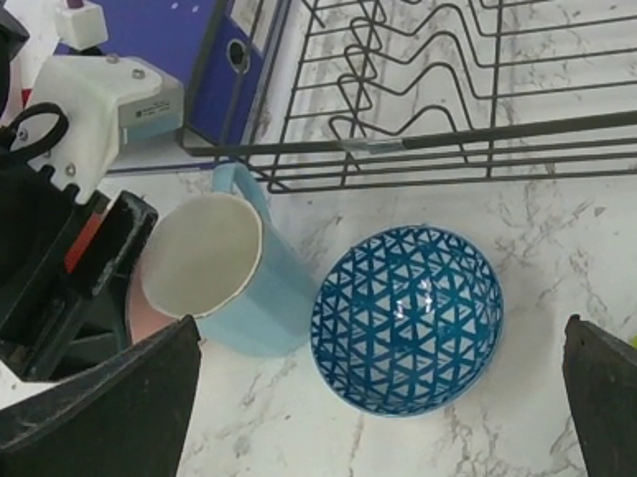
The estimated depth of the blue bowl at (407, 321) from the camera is 420 millimetres.
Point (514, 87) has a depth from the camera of 479 millimetres.
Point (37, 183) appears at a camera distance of 308 millimetres.
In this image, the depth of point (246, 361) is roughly 471 millimetres.
